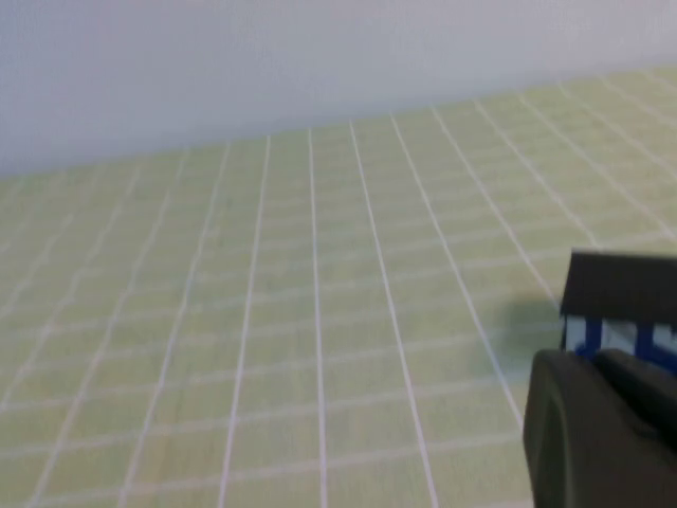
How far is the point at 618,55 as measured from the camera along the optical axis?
2.452 feet

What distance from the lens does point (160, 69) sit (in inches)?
28.47

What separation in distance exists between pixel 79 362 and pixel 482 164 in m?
0.377

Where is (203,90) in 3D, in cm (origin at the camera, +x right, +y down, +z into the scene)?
(-15.1, -19.9, 73.9)

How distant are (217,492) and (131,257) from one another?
0.286 m

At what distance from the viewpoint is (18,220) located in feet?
2.158

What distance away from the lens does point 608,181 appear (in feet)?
1.681

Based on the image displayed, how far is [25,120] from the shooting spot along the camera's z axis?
750 millimetres

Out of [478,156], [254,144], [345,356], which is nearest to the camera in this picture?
[345,356]

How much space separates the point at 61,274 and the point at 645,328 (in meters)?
0.437

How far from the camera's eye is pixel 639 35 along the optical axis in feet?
2.419

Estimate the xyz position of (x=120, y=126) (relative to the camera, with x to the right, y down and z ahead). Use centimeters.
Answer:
(-25.3, -16.1, 75.8)

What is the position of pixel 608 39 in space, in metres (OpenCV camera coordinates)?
(0.313, -0.256, 0.737)

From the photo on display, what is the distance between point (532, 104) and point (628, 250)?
32.4cm

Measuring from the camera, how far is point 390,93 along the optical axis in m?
0.752

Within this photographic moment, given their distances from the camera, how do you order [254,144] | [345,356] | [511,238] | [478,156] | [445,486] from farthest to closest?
[254,144]
[478,156]
[511,238]
[345,356]
[445,486]

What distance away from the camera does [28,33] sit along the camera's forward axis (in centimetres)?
69.6

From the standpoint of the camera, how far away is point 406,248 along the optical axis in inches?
18.71

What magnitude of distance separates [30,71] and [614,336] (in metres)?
0.673

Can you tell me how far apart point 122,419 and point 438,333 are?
187 millimetres

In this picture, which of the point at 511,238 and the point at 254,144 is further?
the point at 254,144

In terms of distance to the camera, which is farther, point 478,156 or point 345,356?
point 478,156

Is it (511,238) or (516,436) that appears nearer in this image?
(516,436)
